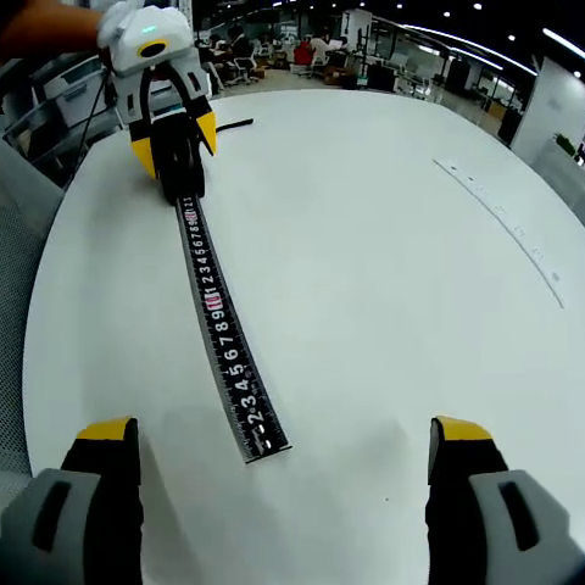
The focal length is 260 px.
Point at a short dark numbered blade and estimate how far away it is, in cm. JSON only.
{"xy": [250, 413], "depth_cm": 12.8}
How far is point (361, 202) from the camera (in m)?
0.24
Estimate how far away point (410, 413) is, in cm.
13.9
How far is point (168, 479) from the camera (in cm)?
11.5
